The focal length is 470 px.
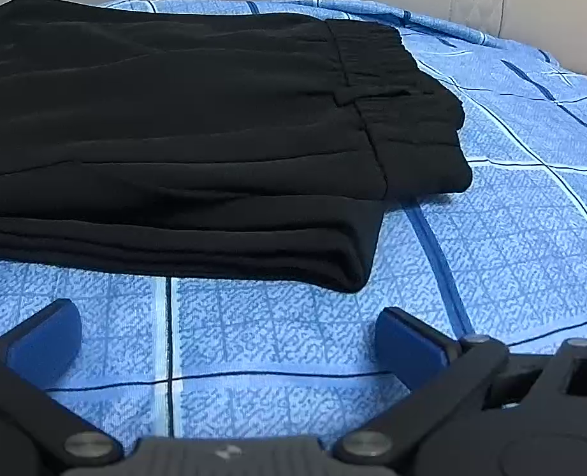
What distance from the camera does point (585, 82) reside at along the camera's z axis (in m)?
0.463

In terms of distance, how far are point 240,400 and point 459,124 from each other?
0.184 metres

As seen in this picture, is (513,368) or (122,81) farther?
(122,81)

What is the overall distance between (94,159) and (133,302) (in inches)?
2.33

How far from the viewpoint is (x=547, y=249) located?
203mm

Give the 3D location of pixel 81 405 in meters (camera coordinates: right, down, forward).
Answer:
(-0.063, 0.053, 0.133)

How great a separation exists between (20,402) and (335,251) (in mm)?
134

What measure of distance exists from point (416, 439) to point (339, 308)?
111mm

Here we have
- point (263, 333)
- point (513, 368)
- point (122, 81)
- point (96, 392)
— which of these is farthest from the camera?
point (122, 81)

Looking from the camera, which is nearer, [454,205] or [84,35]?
[454,205]

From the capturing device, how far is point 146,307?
0.167 meters

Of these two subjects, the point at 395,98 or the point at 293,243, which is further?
the point at 395,98

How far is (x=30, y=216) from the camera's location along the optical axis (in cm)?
17.4

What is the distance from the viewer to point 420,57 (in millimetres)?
408

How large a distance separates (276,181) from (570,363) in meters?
0.137

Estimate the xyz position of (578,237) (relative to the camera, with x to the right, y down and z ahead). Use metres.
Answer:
(0.144, 0.003, 0.213)

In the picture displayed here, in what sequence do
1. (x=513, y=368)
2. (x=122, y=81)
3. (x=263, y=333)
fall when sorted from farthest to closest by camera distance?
(x=122, y=81), (x=263, y=333), (x=513, y=368)

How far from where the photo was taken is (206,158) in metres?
0.192

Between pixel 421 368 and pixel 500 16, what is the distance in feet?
1.981

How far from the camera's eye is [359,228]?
0.188 metres

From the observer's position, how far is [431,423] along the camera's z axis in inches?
2.66

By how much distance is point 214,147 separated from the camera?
19.6 centimetres

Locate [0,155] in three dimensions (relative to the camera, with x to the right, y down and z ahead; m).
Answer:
(-0.121, -0.033, 0.173)
